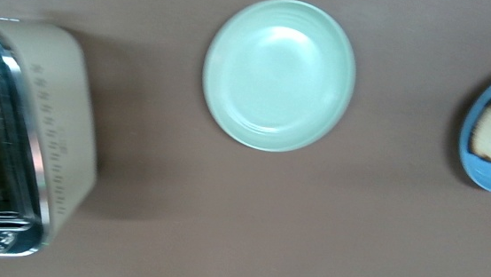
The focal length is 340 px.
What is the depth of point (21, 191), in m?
0.353
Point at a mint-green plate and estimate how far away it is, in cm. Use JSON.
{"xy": [280, 73], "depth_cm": 47.7}
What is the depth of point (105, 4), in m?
0.449
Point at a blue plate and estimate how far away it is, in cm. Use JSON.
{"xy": [479, 169], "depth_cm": 52.1}
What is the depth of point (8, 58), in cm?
30.3
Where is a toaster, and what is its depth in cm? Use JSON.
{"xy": [10, 151], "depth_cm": 33.6}
